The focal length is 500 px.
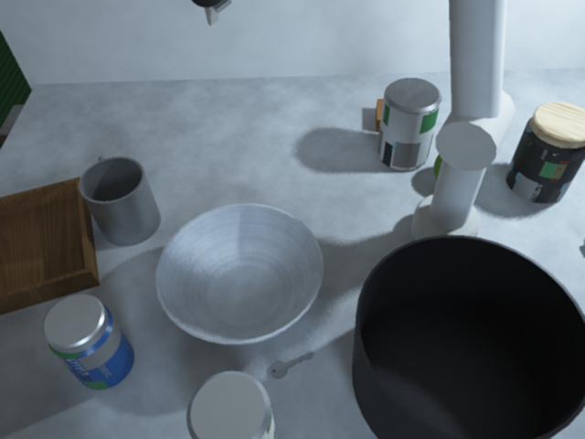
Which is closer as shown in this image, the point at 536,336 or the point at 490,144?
the point at 490,144

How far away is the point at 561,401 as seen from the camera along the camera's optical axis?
1.483 feet

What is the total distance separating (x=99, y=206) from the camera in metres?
0.590

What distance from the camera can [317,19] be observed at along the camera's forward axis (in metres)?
0.792

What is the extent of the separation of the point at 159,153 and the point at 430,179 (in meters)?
0.401

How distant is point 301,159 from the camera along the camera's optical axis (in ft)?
2.429

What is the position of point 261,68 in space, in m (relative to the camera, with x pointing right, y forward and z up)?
(-0.052, 0.860, 0.258)

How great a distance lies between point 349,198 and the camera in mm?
688

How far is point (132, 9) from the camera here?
2.555 feet

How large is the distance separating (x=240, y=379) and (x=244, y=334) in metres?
0.145

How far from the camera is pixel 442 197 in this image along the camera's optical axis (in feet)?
1.879

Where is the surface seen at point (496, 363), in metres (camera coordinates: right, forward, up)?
(0.214, 0.529, -0.151)

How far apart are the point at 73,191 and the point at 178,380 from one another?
1.051 ft

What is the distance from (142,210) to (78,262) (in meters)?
0.106

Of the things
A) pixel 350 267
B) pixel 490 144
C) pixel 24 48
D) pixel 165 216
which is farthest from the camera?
pixel 24 48

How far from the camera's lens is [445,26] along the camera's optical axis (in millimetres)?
802
